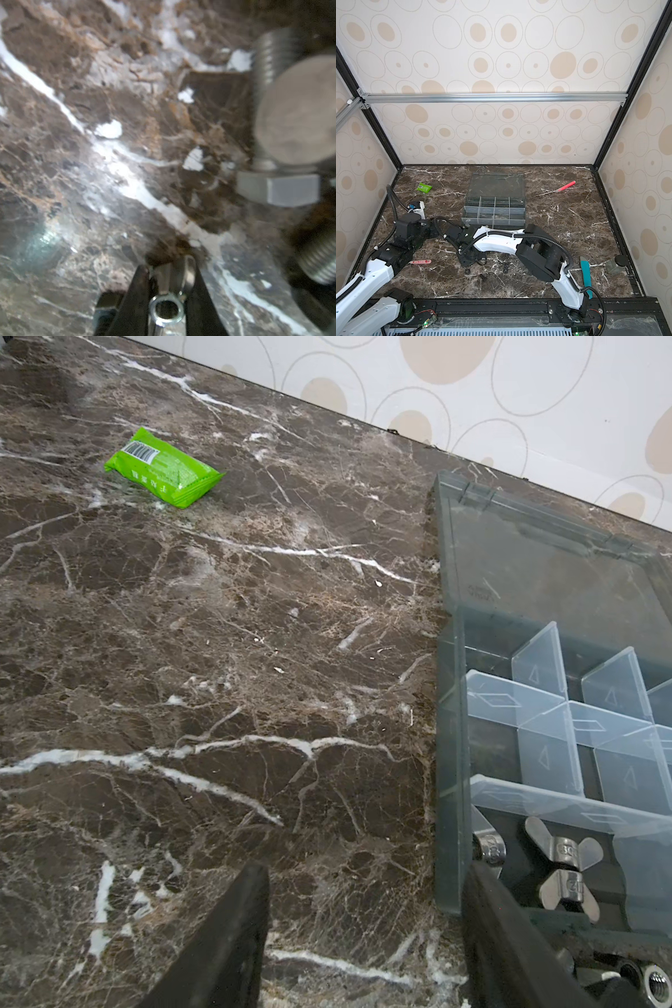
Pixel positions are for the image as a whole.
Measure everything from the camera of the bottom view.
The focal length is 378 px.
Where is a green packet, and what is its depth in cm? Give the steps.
Pixel: (163, 466)
Edges: (150, 492), (176, 448)
Apparent span = √((176 − 150)² + (492 − 448)²) = 51 px
Actual span ≈ 3.9 cm
Distance from the camera = focal length × actual span ÷ apparent span = 378 × 3.9 ÷ 51 = 28.9 cm
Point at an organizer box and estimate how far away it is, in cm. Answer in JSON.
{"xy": [447, 743], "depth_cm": 24.9}
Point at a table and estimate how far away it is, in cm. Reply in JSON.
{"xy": [63, 685], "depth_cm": 22.9}
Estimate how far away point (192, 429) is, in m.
0.36
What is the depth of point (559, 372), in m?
0.43
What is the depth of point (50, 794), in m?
0.20
